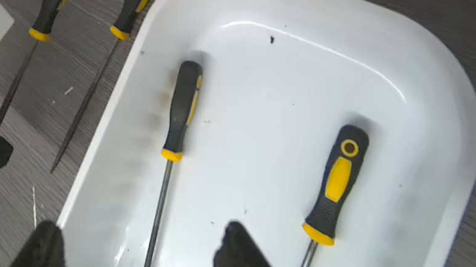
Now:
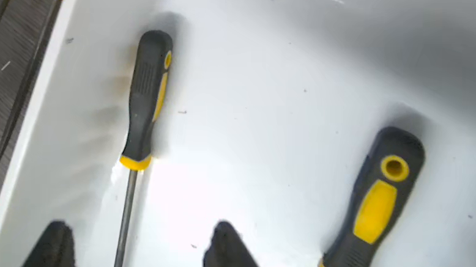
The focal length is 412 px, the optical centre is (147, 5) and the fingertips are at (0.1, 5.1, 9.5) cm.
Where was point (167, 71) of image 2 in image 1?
[198, 90]
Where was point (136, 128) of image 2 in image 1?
[175, 128]
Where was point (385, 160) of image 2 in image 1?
[343, 143]
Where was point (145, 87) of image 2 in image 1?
[183, 99]
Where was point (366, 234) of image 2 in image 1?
[333, 196]
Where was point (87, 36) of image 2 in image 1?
[151, 55]
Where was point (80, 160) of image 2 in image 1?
[131, 155]
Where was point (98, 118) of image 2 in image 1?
[147, 123]
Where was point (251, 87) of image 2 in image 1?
[257, 102]
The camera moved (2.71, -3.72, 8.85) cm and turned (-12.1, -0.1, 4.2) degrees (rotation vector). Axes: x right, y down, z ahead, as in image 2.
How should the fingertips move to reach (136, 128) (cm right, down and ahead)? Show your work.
Same point in image 1: (175, 128)
Lens distortion: small
With the camera's turn undone = (175, 128) rotated by (12.1, 0.1, -4.2) degrees = (180, 35)
Shift in y = 35 - 128 = -93 px
Pixels from centre = 35 - 5 = 30 px
Depth = (focal length * move down - pixels from centre * move ahead) / shift = (412 * (-3.72) - 30 * 8.85) / (-93) = (-1532.64 - 265.5) / (-93) = -1798.14 / (-93) = 19.3 cm
Right of the camera ~ -0.5 cm
Down from the camera ~ 5.4 cm
Offset = (right, down, depth) - fingertips = (-0.5, 5.4, 19.3) - (0.1, 5.1, 9.5) = (-0.6, 0.3, 9.8) cm
If I closed now, would that point be between the fingertips? no
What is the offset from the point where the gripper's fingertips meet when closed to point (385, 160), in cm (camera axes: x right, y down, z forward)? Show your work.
Same point in image 1: (343, 143)
Lens distortion: small
With the camera's turn undone = (343, 143) rotated by (12.1, 0.1, -4.2) degrees = (342, 38)
Shift in y = 38 - 160 = -122 px
Pixels from centre = 38 - 5 = 33 px
Depth = (focal length * move down - pixels from centre * move ahead) / shift = (412 * (-3.72) - 33 * 8.85) / (-122) = (-1532.64 - 292.05) / (-122) = -1824.69 / (-122) = 15.0 cm
Right of the camera ~ 8.8 cm
Down from the camera ~ 5.3 cm
Offset = (right, down, depth) - fingertips = (8.8, 5.3, 15.0) - (0.1, 5.1, 9.5) = (8.7, 0.2, 5.5) cm
If I closed now, would that point be between the fingertips? no
